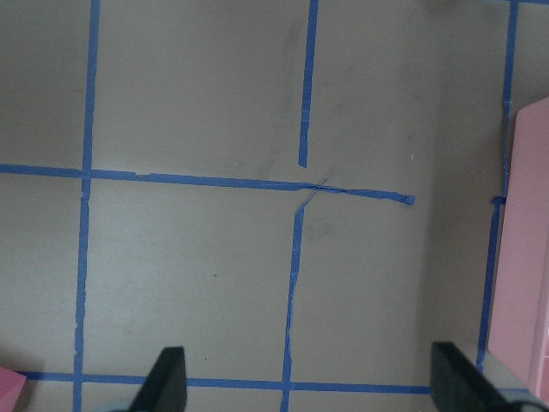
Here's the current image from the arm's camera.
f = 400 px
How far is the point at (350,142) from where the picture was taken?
0.467 meters
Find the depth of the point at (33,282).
0.456 meters
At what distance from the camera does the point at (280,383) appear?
0.477 meters
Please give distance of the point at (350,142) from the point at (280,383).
0.296 meters
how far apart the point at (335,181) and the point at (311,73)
0.126 meters
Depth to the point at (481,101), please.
0.473 meters
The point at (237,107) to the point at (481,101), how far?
0.285 meters
